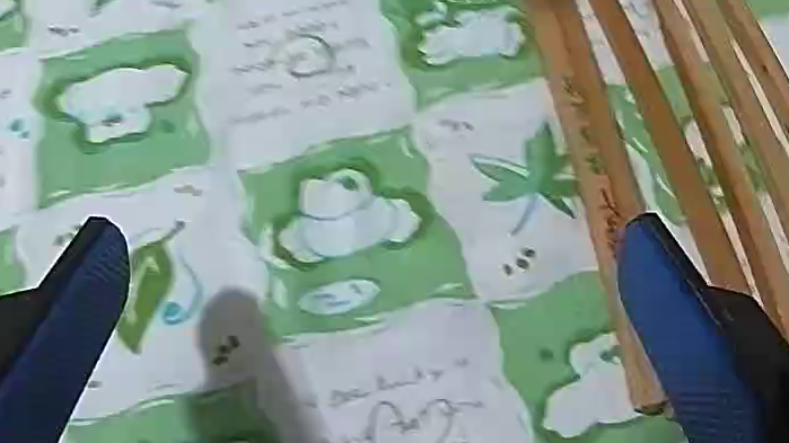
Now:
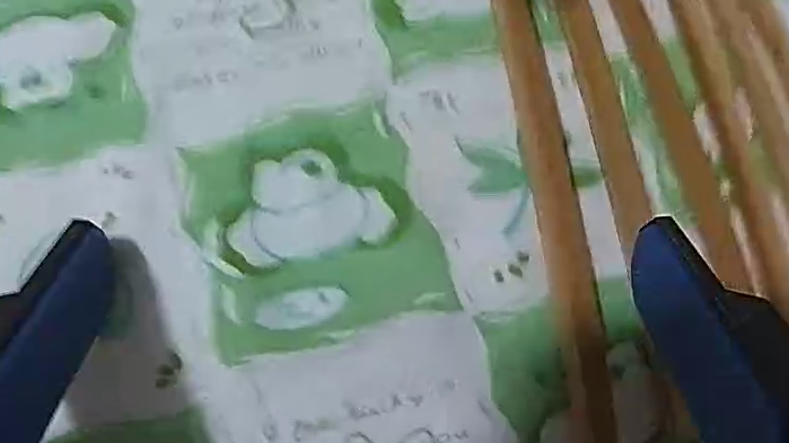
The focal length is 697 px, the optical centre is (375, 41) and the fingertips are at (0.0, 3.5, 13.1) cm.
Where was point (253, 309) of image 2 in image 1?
[298, 298]
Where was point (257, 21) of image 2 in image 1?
[303, 68]
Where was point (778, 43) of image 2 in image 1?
[767, 64]
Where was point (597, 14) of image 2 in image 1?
[596, 47]
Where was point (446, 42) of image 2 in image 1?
[462, 78]
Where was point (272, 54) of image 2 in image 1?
[316, 93]
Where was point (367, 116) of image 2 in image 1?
[395, 141]
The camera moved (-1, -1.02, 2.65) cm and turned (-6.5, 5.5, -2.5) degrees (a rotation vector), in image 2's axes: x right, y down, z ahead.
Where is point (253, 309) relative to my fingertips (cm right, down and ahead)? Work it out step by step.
Same point in image 1: (298, 298)
Lens distortion: large, but it has little effect on this depth
With the camera's turn undone = (298, 298) rotated by (6.5, -5.5, 2.5) degrees = (224, 210)
Disparity in y = 210 − 309 = -99 px
Pixels from centre = 210 − 41 = 169 px
Depth = (focal length × move down − pixels from centre × move ahead) ÷ disparity = (697 × (-1.02) − 169 × 2.65) ÷ (-99) = (-710.94 − 447.85) ÷ (-99) = -1158.79 ÷ (-99) = 11.7 cm
Right of the camera ≈ -2.2 cm
Down from the camera ≈ 4.8 cm
Offset = (right, down, depth) − fingertips = (-2.2, 4.8, 11.7) − (0.0, 3.5, 13.1) = (-2.2, 1.3, -1.4) cm
Would closing now pinch that exact spot? maybe
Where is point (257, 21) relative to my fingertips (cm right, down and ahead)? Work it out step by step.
Same point in image 1: (303, 68)
Lens distortion: small
With the camera's turn undone = (303, 68) rotated by (6.5, -5.5, 2.5) degrees = (235, -16)
Disparity in y = -16 − 21 = -37 px
Pixels from centre = -16 − 41 = -57 px
Depth = (focal length × move down − pixels from centre × move ahead) ÷ disparity = (697 × (-1.02) − (-57) × 2.65) ÷ (-37) = (-710.94 − (-151.05)) ÷ (-37) = -559.89 ÷ (-37) = 15.1 cm
Right of the camera = (x − centre x) × depth ÷ focal length = (257 − 375) × 15.1 ÷ 697 = -2.6 cm
Down from the camera = (y − centre y) × depth ÷ focal length = (21 − 41) × 15.1 ÷ 697 = -0.4 cm
Offset = (right, down, depth) − fingertips = (-2.6, -0.4, 15.1) − (0.0, 3.5, 13.1) = (-2.6, -3.9, 2.0) cm
Would closing now pinch that exact spot? no
